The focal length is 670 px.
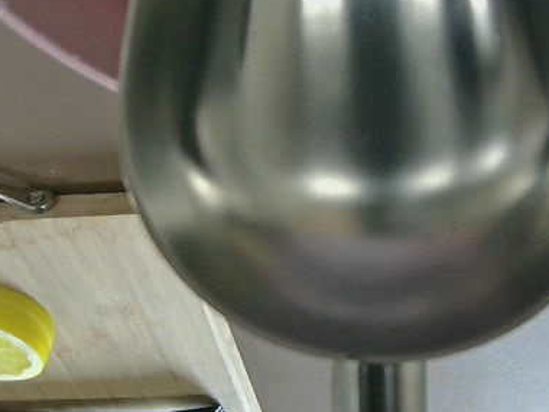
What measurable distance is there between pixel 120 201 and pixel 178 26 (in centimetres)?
20.4

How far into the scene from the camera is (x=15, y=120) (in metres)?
0.306

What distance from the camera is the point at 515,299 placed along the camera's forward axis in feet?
0.417

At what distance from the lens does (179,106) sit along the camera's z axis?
130mm

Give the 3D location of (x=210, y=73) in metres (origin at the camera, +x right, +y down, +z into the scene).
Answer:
(-0.012, -0.025, 0.127)

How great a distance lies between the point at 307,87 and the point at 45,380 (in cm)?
37.2

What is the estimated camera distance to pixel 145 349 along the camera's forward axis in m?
0.399

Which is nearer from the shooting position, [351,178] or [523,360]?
[351,178]

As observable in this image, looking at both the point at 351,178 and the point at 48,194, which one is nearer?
the point at 351,178

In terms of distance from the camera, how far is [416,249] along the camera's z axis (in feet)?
0.391

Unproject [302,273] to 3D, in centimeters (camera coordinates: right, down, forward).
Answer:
(0.5, 1.2, 12.3)

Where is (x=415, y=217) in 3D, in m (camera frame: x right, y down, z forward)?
(0.025, 0.002, 0.119)

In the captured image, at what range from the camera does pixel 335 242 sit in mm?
120

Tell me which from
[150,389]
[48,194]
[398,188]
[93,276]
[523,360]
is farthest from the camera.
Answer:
[150,389]

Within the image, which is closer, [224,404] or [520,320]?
[520,320]

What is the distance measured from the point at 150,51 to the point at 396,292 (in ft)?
0.219

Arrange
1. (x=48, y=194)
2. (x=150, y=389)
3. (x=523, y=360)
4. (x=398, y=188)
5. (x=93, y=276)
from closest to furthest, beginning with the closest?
(x=398, y=188) → (x=48, y=194) → (x=93, y=276) → (x=523, y=360) → (x=150, y=389)

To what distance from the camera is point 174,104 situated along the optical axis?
13.0 centimetres

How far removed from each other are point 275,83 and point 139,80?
3.0 centimetres

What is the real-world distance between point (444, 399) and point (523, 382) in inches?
2.07

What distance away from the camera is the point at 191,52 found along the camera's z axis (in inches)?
5.05

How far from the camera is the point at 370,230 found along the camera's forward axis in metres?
0.119
